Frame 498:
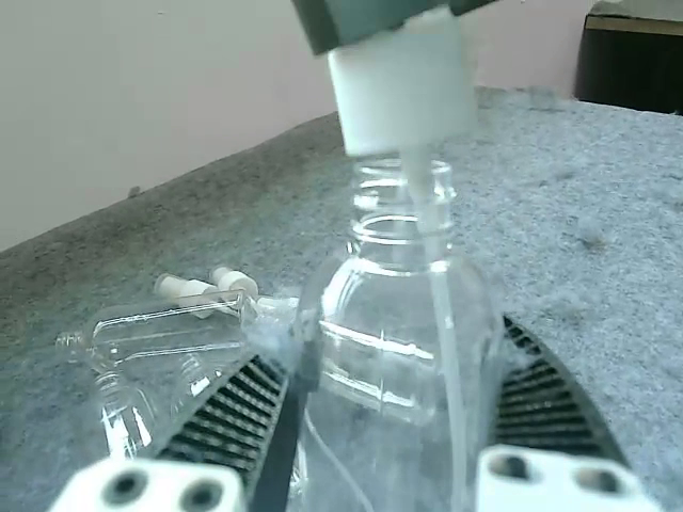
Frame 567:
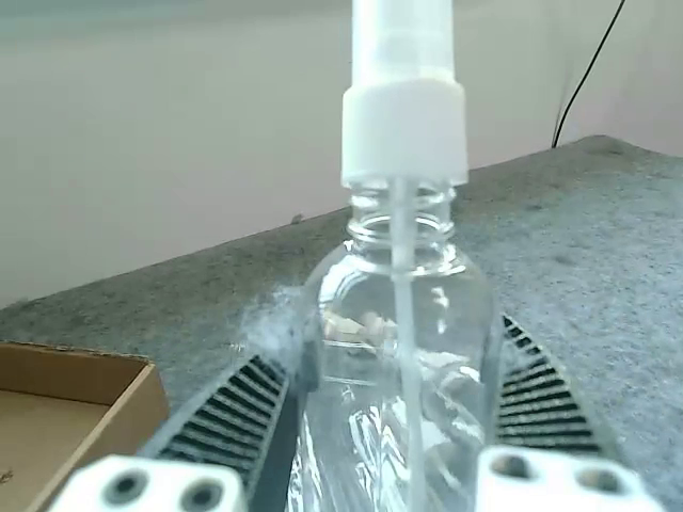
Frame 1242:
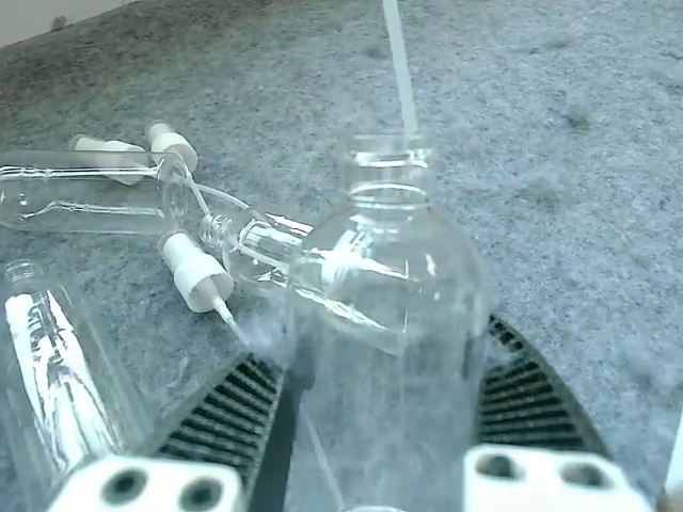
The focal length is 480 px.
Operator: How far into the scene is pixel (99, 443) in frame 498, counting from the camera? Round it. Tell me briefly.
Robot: About 0.25 m.
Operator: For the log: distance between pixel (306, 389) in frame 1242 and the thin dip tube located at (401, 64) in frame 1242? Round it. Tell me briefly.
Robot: They're about 0.32 m apart.
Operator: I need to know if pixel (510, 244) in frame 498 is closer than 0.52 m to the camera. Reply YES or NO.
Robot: YES.
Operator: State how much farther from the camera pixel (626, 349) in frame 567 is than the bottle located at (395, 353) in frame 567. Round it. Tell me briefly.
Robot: Pixel (626, 349) in frame 567 sits 0.22 m further back.
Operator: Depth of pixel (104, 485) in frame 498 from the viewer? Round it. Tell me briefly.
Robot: Roughly 0.07 m.
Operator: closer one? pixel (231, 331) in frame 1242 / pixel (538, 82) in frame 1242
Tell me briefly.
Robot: The closer one is pixel (231, 331) in frame 1242.
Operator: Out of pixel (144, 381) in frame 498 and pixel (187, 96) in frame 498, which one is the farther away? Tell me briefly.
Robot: Farther: pixel (187, 96) in frame 498
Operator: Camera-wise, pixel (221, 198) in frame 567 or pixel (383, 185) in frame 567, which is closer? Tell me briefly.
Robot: The closer one is pixel (383, 185) in frame 567.
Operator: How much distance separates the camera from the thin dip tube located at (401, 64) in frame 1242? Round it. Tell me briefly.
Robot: Estimated at 0.37 m.
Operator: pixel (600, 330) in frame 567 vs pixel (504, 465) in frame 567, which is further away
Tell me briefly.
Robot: That would be pixel (600, 330) in frame 567.
